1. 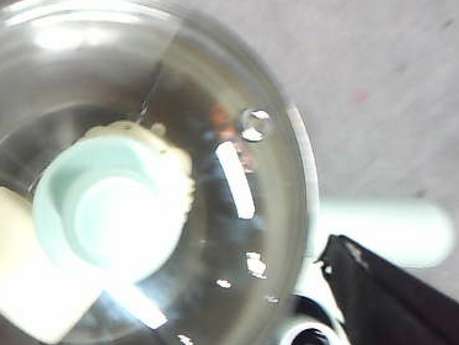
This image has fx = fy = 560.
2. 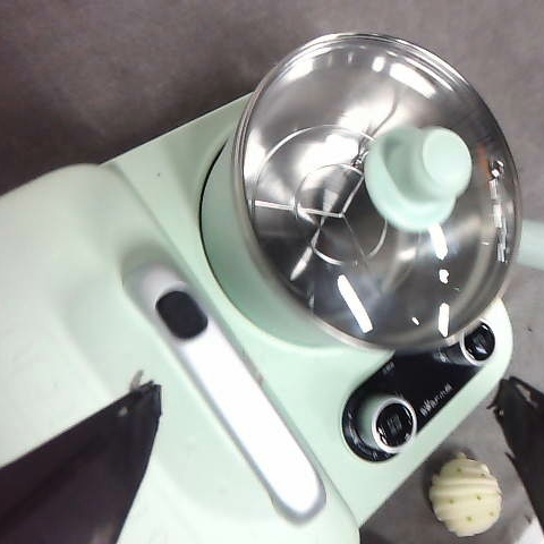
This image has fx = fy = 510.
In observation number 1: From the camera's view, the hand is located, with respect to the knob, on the right.
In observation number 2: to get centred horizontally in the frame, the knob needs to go left.
